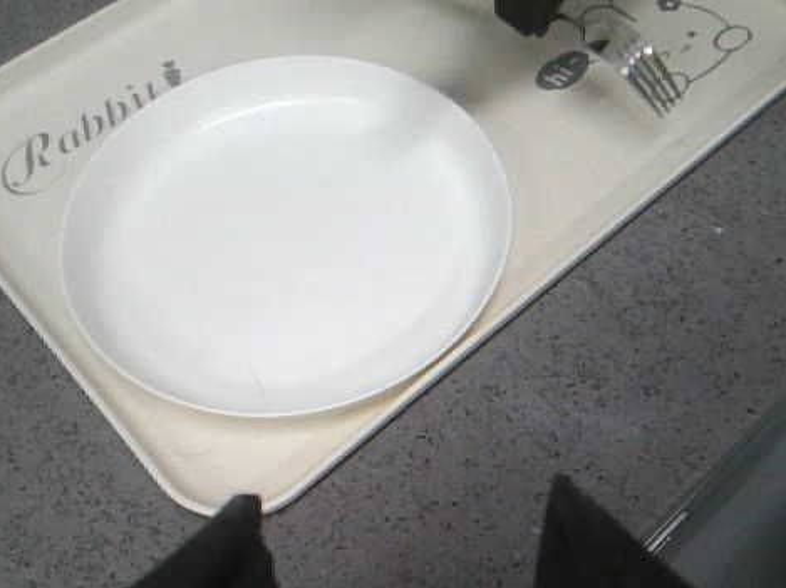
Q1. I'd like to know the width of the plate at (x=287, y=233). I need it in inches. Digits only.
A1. 7.2

